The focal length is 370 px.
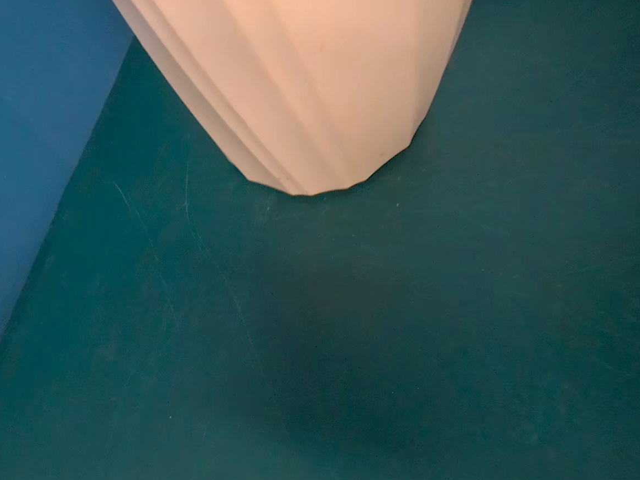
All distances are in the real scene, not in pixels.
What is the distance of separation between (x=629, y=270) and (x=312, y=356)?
16.3 cm

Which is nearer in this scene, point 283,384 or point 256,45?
point 256,45

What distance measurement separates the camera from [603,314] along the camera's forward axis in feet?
0.642

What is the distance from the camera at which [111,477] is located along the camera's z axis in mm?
186

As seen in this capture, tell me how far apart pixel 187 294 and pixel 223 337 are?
3.7 cm

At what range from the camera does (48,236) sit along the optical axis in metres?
0.258

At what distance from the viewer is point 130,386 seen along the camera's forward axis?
0.206 metres

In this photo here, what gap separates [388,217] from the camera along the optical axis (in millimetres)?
230

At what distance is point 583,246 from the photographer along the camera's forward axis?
0.210m

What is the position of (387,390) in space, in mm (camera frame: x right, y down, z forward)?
(34, 73, 191)

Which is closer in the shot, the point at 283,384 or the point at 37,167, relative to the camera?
the point at 283,384

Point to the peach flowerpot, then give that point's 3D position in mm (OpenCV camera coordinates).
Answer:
[302, 43], at (-7, -58, 125)

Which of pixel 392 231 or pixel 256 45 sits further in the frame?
pixel 392 231

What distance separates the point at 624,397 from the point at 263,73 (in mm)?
204

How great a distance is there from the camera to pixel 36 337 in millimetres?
226

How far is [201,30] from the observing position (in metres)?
0.119

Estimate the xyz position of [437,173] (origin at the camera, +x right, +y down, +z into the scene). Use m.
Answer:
(0.069, -0.036, 0.238)

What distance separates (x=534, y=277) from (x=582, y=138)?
8.6 cm
